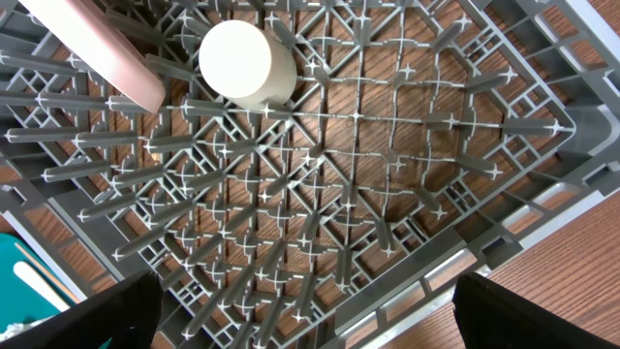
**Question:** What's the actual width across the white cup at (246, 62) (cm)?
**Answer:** Approximately 5.6 centimeters.

